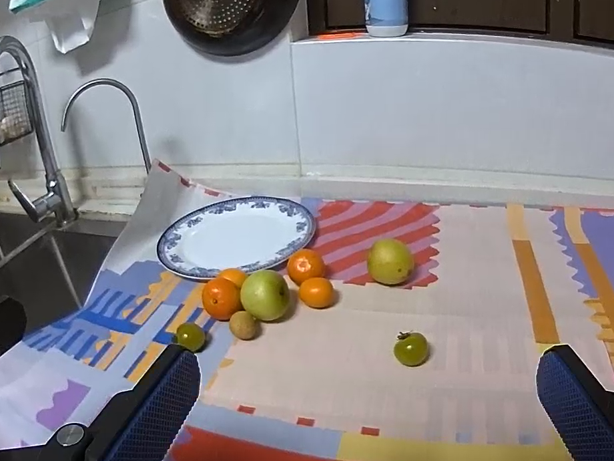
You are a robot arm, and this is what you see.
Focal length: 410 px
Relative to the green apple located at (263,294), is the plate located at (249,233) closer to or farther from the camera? Farther
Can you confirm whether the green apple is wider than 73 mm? No
